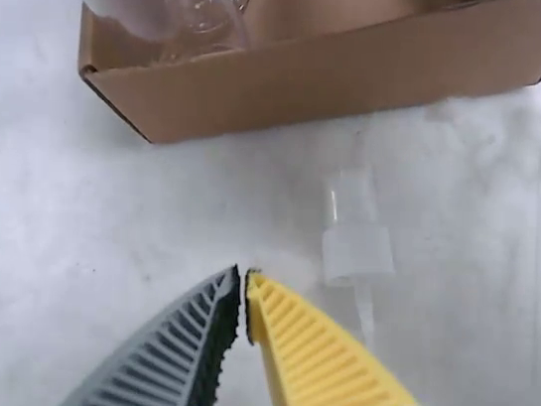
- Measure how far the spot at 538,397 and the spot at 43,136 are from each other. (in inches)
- about 8.9 in
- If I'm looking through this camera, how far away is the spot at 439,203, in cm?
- about 16.8 cm
